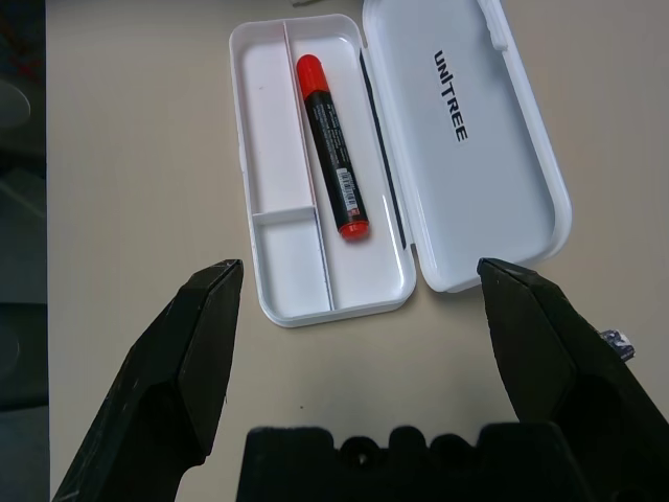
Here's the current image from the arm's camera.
[INFO] the surface at column 575, row 118 → the surface at column 398, row 169 length (centimetres): 13.6
[INFO] camera depth of the surface at column 345, row 46 (centimetres): 27.4
[INFO] the surface at column 398, row 169 depth (centimetres): 23.5
[INFO] the surface at column 172, row 486 depth from viewpoint (centimetres): 8.1
